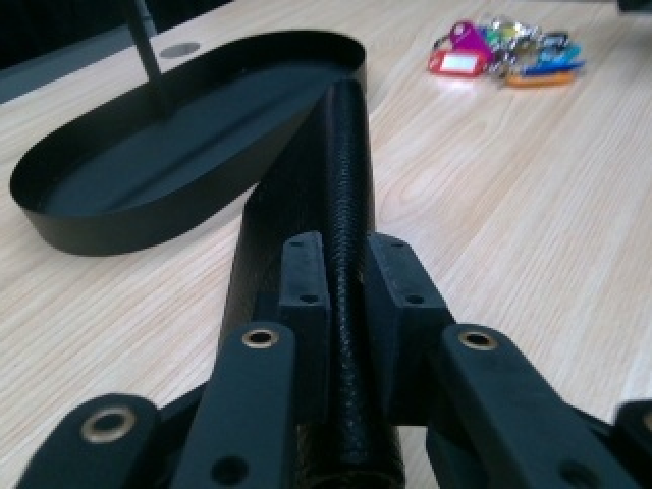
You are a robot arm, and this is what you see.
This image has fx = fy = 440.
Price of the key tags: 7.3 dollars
Operator: Could you work out the distance between the black oval tray at pixel <174, 143> and the long flat black case at pixel <341, 153>, in mm?
Robot: ~213 mm.
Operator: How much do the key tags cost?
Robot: The key tags cost 7.3 dollars.
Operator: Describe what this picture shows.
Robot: A robot gripper holds a black, leather-like item, with a black tray and a bunch of keys with colourful tags nearby.
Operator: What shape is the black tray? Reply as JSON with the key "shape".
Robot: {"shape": "oval"}
Operator: Order the surface at <439, 96> and the long flat black case at pixel <341, 153> by distance to the camera: which is closest?
Robot: The long flat black case at pixel <341, 153>.
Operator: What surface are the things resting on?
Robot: A light wood-grain table
